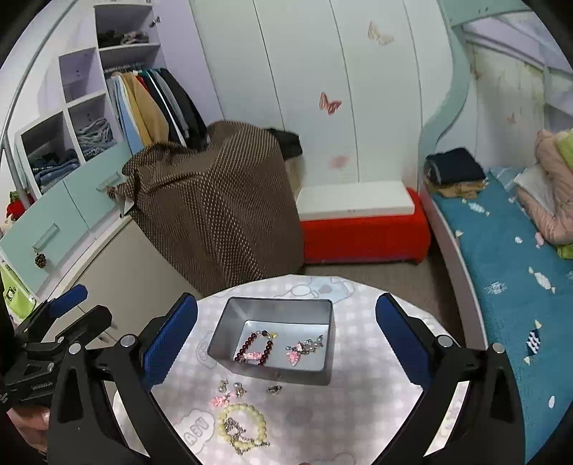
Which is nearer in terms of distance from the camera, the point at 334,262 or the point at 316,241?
the point at 316,241

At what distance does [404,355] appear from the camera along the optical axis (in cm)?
7.2

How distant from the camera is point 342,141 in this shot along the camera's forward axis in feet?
3.754

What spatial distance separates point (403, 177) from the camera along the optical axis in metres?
1.175

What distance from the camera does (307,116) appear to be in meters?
1.098

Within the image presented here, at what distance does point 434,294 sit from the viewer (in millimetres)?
942

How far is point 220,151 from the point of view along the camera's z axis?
67.3cm

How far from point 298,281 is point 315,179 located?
105.4cm

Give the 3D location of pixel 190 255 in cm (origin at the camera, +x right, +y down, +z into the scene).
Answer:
(-39.6, 9.3, 85.5)

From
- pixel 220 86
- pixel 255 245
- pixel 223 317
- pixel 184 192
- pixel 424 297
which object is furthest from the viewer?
pixel 220 86

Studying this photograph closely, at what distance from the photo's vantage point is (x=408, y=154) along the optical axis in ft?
3.547

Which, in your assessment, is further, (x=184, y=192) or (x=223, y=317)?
(x=184, y=192)

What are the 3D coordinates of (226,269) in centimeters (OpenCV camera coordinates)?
(-20.3, 12.3, 73.2)

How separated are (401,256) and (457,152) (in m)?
0.667

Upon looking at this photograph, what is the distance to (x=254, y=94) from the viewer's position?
106.1cm

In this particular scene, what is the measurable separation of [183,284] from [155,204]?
473mm

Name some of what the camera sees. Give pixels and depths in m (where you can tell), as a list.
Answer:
- round checked desk [361,400]: 0.196 m
- dark red bead bracelet [254,348]
- pale yellow bead bracelet [244,424]
- grey rectangular metal tin [276,340]: 0.294 m
- silver chain [302,349]

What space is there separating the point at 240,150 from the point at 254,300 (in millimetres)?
606
